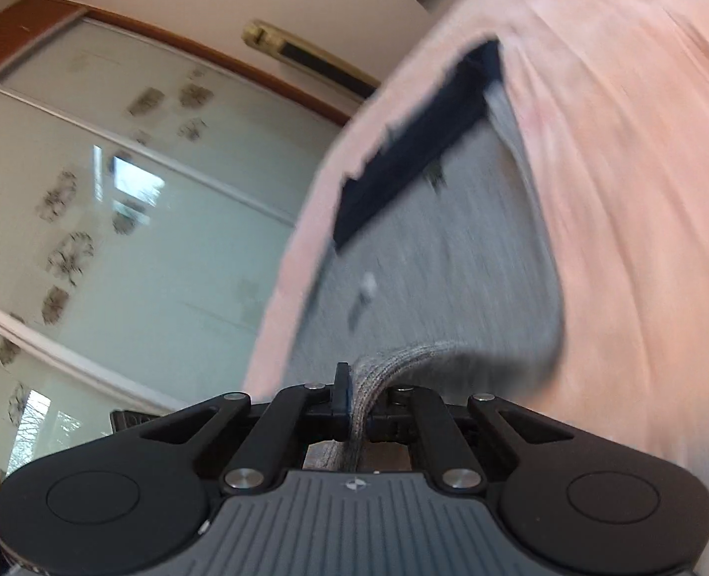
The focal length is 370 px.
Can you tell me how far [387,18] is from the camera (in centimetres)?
123.1

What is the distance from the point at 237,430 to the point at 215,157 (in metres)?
1.40

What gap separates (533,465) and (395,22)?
1.64 metres

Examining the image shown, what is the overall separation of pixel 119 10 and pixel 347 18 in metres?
1.23

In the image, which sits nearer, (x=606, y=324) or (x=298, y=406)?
(x=298, y=406)

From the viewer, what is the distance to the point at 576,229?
0.589 feet

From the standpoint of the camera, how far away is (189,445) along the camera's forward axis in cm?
6.3

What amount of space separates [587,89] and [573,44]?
7.2 centimetres

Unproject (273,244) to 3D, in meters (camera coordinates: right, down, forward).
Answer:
(-0.273, -0.149, 1.228)

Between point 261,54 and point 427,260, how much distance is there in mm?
1650

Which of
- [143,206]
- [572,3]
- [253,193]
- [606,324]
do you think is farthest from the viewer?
[253,193]

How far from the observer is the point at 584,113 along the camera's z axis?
0.19 meters

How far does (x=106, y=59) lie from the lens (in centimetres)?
115.4

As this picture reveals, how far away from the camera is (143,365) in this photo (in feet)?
2.79

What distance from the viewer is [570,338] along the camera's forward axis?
0.16 m

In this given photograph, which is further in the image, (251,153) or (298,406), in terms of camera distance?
(251,153)

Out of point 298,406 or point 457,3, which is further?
point 457,3

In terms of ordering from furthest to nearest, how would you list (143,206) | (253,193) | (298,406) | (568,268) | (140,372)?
(253,193) → (143,206) → (140,372) → (568,268) → (298,406)

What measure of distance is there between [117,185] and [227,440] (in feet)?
4.05

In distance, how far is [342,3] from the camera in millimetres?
1199

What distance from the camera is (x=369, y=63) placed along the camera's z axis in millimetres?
1429

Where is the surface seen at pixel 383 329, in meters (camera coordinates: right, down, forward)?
(0.026, 0.037, 0.328)

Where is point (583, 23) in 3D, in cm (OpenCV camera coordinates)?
(19.8, -22.8, 21.1)
